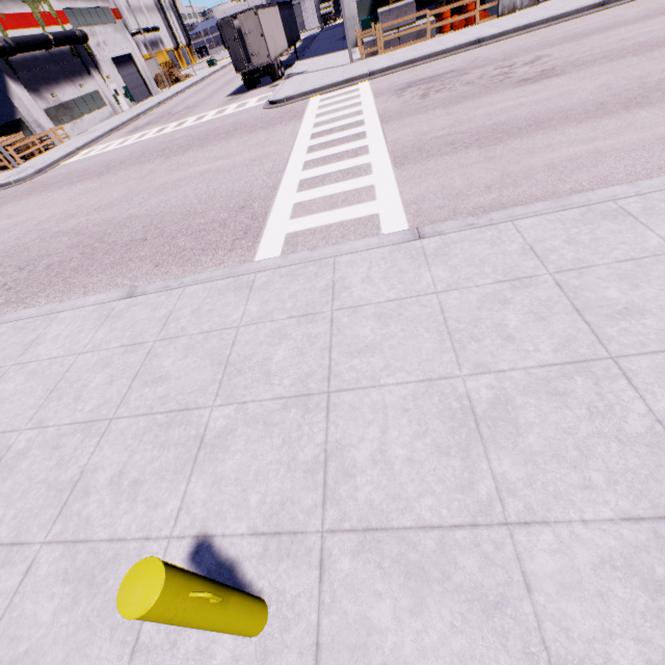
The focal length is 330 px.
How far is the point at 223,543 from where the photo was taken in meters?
2.60

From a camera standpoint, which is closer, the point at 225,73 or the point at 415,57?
the point at 415,57

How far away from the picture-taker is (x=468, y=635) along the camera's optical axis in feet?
6.31

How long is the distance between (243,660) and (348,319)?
306cm

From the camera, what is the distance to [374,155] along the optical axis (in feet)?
28.2

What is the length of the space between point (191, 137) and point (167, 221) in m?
10.8

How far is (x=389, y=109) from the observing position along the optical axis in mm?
11328

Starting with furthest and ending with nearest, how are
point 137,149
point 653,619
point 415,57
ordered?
point 137,149 > point 415,57 > point 653,619

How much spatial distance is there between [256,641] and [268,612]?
6.2 inches

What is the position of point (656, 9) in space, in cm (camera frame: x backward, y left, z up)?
(-1187, -1155, 1151)

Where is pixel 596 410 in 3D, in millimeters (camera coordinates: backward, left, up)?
(-2613, -2078, -617)

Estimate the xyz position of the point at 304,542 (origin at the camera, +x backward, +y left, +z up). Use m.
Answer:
(-2.47, 0.20, -1.56)

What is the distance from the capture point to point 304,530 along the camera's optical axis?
2.53m

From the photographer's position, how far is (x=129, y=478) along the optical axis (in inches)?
128

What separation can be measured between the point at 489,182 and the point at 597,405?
4.89m

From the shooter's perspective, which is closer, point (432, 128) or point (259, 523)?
point (259, 523)

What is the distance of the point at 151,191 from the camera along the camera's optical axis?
11484 millimetres

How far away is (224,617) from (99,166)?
872 inches

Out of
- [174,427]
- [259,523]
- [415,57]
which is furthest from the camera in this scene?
[415,57]

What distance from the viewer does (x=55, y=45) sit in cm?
2944

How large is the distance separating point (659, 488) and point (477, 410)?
1176 mm

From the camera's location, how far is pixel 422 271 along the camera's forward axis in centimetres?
436

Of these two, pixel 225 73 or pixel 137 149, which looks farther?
pixel 225 73
